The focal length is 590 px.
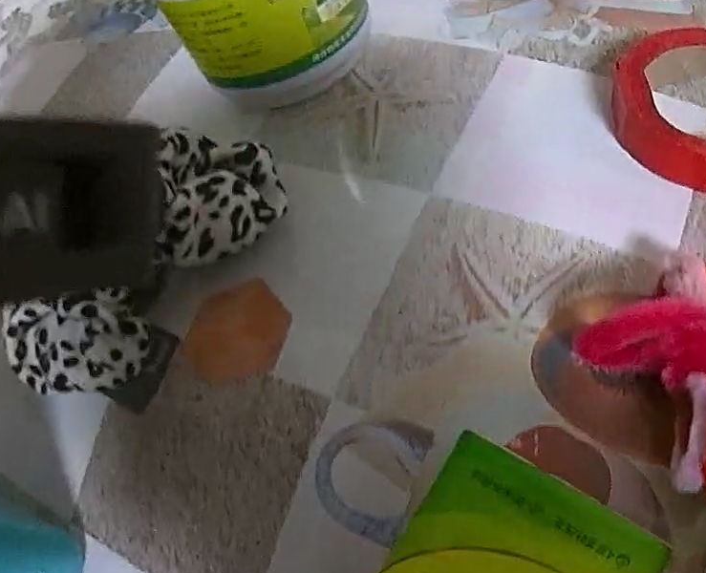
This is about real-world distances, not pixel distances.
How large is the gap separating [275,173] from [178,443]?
7.7 cm

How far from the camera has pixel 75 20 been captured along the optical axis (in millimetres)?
280

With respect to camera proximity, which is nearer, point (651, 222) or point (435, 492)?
point (435, 492)

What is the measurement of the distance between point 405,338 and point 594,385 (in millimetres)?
46

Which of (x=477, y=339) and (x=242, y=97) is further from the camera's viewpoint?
(x=242, y=97)

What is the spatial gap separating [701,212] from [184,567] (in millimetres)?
163

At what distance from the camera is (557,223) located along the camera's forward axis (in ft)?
0.47

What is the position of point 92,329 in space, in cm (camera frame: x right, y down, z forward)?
(-6.8, 0.7, 14.3)

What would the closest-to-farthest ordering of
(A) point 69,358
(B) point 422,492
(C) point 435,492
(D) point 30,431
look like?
(C) point 435,492 < (B) point 422,492 < (A) point 69,358 < (D) point 30,431

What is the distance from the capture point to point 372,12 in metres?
0.20

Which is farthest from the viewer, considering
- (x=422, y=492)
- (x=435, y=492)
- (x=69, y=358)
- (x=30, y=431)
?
(x=30, y=431)

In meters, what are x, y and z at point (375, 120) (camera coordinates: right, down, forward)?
(0.005, -0.051, 0.176)

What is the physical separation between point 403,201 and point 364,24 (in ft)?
0.23

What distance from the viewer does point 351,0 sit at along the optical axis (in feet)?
0.55

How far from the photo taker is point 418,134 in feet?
0.56

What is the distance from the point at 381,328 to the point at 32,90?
0.24 meters

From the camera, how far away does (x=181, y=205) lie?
14.1 centimetres

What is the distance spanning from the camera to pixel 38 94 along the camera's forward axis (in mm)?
254

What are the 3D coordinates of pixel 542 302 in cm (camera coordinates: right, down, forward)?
(4.5, 0.3, 13.6)

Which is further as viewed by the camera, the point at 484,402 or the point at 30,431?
the point at 30,431

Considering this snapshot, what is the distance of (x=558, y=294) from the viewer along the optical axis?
0.446ft

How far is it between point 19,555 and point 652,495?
0.499 ft

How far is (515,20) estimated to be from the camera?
18.3 cm
